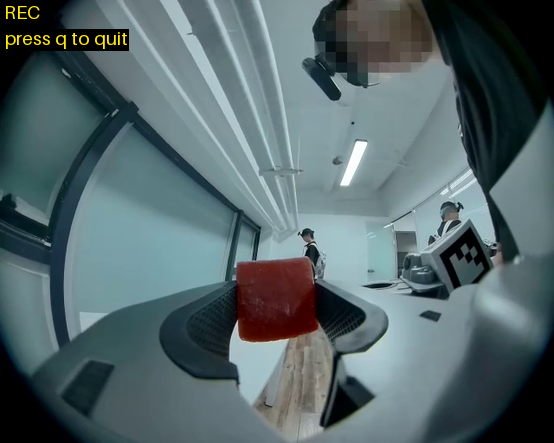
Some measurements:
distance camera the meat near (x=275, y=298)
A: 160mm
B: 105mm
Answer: B
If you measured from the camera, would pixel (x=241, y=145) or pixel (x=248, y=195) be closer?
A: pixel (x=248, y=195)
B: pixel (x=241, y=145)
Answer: B
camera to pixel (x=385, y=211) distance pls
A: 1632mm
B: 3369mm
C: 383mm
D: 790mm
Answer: B
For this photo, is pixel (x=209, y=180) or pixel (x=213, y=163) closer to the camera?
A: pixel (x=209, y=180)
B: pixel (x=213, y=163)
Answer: B
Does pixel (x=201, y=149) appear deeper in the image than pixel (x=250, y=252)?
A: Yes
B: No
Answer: B
